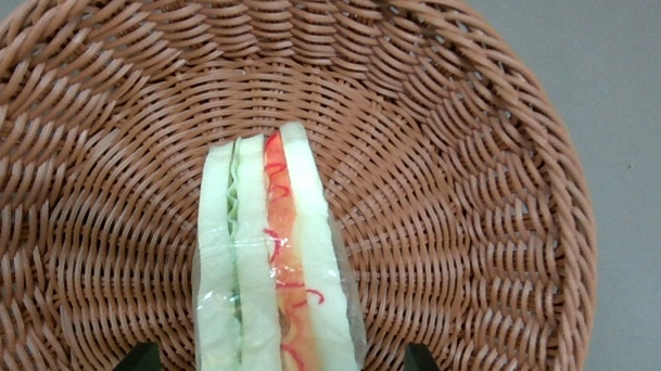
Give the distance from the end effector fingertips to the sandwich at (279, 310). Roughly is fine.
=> Something like 4 cm.
